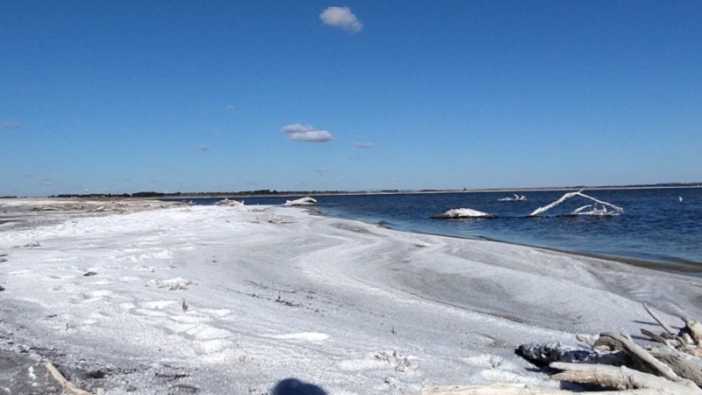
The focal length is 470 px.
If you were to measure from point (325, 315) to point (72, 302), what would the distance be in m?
3.37

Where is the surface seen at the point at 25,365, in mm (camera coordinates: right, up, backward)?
(-2824, -1456, -4109)

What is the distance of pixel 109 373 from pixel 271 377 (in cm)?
137

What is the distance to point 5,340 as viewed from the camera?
4.80m

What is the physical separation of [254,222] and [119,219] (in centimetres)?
709

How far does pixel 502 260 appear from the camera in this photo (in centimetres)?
1261

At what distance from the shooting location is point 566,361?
4.27 m

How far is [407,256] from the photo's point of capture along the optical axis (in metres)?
13.2

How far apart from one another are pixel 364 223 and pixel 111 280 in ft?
65.9

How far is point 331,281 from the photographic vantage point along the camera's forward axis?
30.5ft

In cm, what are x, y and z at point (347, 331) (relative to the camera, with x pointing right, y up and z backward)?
(-5, -160, -568)

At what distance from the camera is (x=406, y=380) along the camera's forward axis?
13.4ft

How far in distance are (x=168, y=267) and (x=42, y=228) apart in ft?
39.2

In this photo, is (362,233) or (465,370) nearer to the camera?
(465,370)

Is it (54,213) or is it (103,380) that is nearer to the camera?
(103,380)

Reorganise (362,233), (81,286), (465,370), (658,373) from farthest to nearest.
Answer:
(362,233)
(81,286)
(465,370)
(658,373)

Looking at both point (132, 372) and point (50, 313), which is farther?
point (50, 313)

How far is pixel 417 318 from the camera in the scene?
265 inches

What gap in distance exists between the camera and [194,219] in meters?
25.7

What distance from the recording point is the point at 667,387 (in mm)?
3344

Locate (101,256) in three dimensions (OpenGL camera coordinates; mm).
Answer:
(-5575, -1323, -10594)

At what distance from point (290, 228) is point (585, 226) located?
16.7 meters

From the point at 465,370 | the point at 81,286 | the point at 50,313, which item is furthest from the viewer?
the point at 81,286
